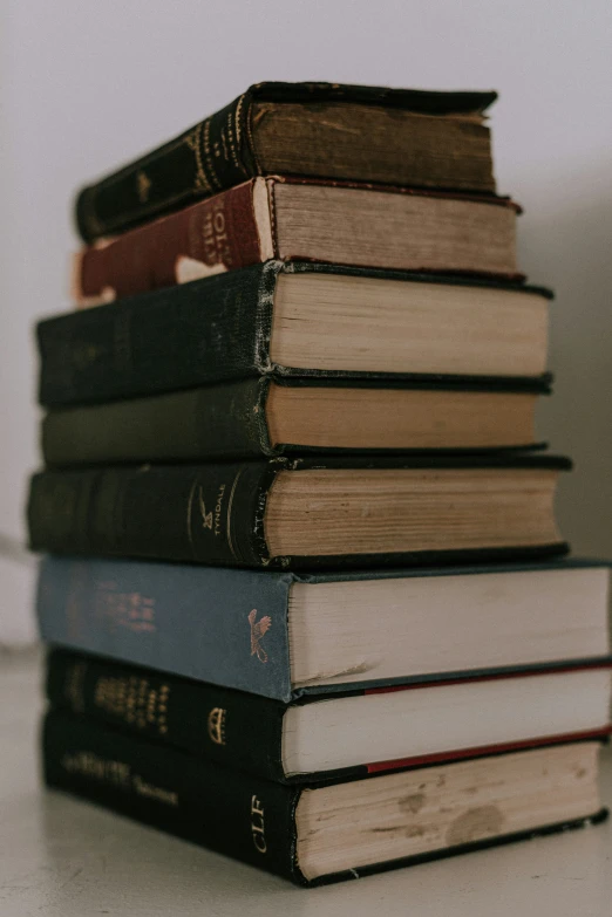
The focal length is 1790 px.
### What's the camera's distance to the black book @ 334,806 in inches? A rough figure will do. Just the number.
28

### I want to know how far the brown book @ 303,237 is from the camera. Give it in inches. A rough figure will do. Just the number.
29

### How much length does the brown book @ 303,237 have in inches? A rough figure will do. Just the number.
7

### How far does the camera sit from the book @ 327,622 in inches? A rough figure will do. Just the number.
28

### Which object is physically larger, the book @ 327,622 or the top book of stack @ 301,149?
book

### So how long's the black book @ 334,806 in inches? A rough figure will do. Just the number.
9

